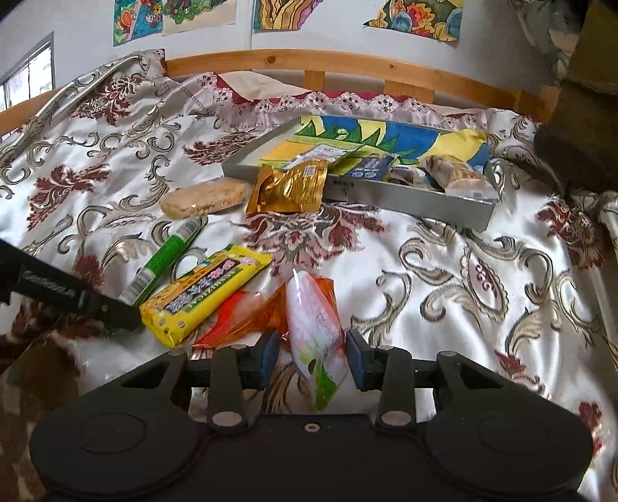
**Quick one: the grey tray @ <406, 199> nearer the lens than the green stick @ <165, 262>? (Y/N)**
N.

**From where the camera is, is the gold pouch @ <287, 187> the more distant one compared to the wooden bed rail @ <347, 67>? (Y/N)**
N.

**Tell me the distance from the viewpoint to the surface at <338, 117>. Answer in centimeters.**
49.9 cm from the camera.

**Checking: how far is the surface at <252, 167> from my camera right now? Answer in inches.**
Roughly 13.7 in from the viewpoint.

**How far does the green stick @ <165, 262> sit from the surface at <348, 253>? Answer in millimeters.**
Just about 156 mm.

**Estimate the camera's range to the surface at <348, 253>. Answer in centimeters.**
About 24.4 cm.

